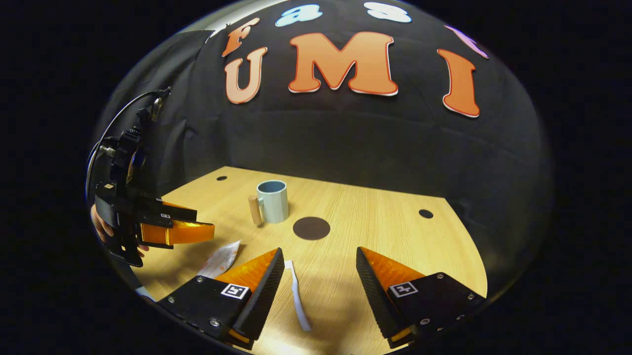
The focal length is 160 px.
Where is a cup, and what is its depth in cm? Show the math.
Pixel: (273, 201)
Edges: (249, 204), (287, 199)
Apparent size = √((287 − 249)² + (204 − 199)²) = 38 px
True size ≈ 8.8 cm
Distance = focal length × true size / apparent size = 160 × 8.8 / 38 = 37.1 cm
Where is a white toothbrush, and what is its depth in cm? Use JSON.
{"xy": [295, 291], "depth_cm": 19.1}
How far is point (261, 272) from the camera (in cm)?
9.3
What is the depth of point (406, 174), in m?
0.476
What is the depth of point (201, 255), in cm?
24.3
